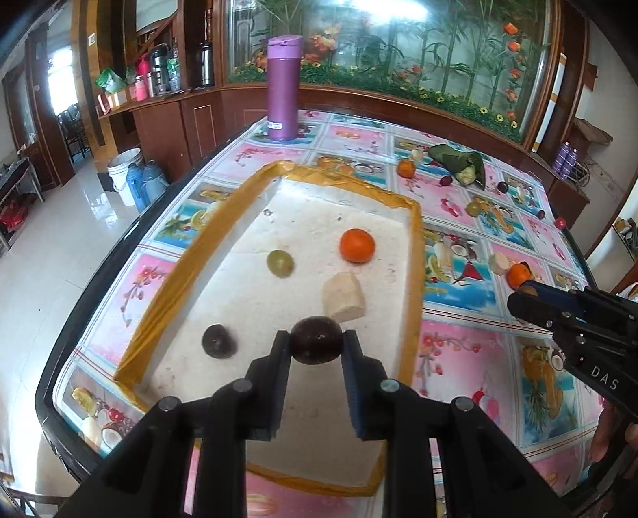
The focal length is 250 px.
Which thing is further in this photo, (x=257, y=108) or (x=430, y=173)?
(x=257, y=108)

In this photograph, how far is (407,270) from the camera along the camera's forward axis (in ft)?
0.813

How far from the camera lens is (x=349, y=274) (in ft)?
0.672

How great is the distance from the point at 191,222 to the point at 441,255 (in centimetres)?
30.5

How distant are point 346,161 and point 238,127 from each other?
3.878 feet

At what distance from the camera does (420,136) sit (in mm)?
508

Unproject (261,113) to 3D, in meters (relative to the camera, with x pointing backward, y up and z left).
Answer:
(-1.201, 0.817, 0.314)

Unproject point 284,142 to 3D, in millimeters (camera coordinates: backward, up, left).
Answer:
(-452, 231, 66)

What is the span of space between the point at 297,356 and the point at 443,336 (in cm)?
16.1

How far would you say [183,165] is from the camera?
4.336 feet

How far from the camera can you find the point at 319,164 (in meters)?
0.394

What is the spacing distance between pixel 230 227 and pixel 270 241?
0.046 meters

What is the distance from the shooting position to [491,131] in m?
1.005

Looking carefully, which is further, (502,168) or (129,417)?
(502,168)

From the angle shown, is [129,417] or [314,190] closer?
[129,417]

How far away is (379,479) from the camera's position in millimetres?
101

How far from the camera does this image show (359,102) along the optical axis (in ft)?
3.520

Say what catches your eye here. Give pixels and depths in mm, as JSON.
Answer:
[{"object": "white tray", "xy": [221, 221], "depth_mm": 221}, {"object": "green grape", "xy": [280, 263], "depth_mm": 222}, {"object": "dark round fruit", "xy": [317, 340], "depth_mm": 107}, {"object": "pale banana chunk", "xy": [343, 297], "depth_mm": 191}]
